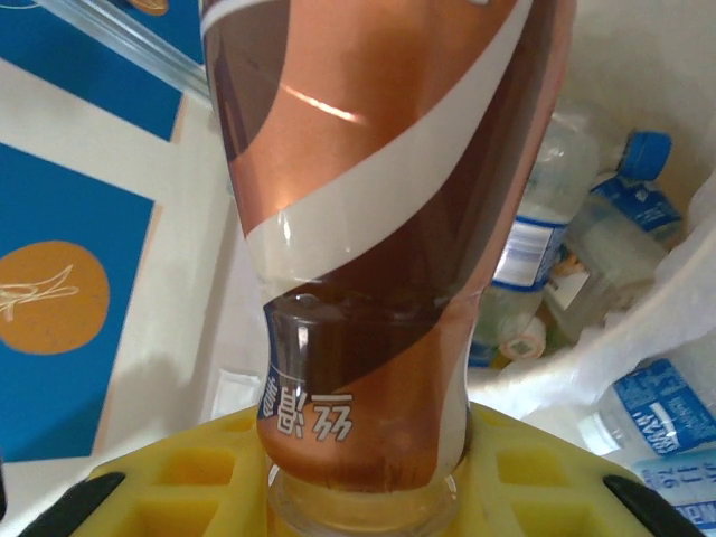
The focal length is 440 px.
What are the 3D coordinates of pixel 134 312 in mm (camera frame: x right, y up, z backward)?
(-360, -72, -713)

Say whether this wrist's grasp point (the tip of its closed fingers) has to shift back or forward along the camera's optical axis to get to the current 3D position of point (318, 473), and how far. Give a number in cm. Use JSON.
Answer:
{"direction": "back", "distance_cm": 2.9}

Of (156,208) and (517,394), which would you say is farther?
(156,208)

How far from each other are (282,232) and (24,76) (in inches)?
28.96

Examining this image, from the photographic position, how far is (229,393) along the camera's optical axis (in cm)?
68.9

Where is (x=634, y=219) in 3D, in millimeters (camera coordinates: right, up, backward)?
(187, 33, -291)

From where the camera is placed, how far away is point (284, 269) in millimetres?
62

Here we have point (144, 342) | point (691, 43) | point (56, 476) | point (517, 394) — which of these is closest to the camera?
point (517, 394)

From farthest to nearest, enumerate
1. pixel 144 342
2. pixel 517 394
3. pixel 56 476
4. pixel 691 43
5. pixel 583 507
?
1. pixel 144 342
2. pixel 56 476
3. pixel 691 43
4. pixel 517 394
5. pixel 583 507

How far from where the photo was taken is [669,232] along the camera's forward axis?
0.948 ft

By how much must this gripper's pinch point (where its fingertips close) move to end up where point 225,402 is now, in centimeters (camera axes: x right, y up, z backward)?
(-20.6, -17.6, -59.5)

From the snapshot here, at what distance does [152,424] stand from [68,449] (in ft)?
0.420

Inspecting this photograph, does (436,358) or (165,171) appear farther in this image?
(165,171)

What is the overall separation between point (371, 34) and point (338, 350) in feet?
0.134

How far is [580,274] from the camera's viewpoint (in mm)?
240

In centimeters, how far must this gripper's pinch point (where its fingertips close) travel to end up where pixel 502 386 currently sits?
8.8

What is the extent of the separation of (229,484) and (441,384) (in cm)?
3.4

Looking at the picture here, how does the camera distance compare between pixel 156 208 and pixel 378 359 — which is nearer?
pixel 378 359

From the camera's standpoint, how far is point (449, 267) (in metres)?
0.063

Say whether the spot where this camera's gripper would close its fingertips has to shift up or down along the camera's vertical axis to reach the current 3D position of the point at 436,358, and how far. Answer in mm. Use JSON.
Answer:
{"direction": "up", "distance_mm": 20}

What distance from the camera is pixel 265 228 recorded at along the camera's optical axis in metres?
0.063

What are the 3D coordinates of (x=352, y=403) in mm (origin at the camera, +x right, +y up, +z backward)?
(0, -19, -63)

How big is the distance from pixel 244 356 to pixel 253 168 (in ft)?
2.215

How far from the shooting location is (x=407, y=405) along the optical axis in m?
0.064

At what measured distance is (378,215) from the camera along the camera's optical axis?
58 millimetres

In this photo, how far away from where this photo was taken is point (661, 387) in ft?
1.060

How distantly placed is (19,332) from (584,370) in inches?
27.27
